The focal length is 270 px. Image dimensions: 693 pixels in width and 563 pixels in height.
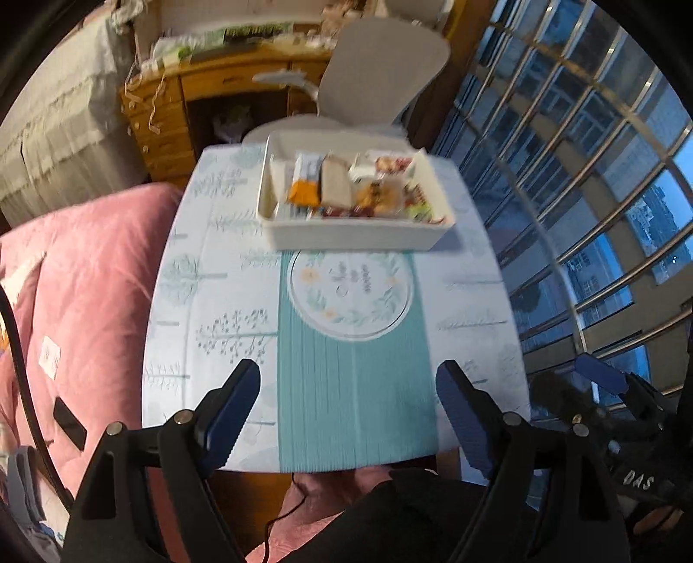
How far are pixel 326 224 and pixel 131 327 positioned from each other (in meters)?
0.526

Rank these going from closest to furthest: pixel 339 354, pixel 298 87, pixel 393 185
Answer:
pixel 339 354
pixel 393 185
pixel 298 87

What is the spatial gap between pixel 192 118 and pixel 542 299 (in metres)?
1.584

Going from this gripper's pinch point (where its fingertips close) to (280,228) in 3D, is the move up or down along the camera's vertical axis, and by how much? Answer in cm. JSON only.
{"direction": "up", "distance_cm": 12.7}

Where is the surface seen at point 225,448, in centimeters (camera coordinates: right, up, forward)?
(-4.3, -5.6, 7.7)

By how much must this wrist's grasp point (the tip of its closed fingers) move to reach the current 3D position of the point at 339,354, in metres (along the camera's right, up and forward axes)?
(-0.007, -0.052, 0.245)

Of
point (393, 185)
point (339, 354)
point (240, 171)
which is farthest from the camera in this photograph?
point (240, 171)

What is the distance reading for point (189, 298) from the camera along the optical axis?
1.226 feet

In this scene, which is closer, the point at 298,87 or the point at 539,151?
the point at 539,151

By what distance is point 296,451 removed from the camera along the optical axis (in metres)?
0.309

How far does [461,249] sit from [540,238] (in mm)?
237

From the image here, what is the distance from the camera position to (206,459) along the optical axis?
65mm

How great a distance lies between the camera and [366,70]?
687mm

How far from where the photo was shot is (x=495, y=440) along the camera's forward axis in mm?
69

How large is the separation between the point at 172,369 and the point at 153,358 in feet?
0.128

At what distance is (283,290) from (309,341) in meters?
0.088

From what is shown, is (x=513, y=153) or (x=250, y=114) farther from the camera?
(x=250, y=114)

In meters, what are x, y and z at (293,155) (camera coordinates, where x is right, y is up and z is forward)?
(-0.107, 0.291, 0.504)

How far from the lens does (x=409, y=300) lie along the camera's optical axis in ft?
1.402

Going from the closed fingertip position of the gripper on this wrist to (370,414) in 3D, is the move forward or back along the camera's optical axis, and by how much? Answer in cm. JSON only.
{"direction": "forward", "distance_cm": 21.4}

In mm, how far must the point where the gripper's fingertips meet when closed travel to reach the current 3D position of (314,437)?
251

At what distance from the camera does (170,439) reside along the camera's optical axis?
62mm

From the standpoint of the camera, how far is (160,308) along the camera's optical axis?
35.8cm

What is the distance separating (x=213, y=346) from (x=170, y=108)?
121.3 cm

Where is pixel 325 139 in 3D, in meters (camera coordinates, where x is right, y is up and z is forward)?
(-0.038, 0.312, 0.478)

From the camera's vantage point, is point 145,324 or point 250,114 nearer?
point 145,324

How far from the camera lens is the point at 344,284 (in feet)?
1.386
